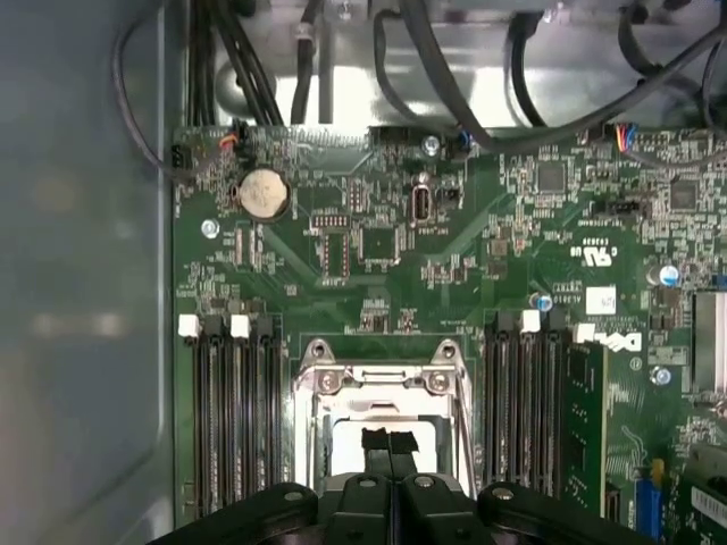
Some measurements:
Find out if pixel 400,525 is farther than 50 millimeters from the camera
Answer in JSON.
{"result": true}
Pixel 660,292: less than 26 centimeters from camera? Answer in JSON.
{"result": true}
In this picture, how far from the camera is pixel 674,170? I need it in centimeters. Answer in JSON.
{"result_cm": 19.5}
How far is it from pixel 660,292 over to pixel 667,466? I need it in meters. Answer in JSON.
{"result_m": 0.073}
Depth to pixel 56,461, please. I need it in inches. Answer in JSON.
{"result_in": 4.9}
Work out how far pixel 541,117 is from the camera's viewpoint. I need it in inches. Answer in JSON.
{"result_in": 8.1}
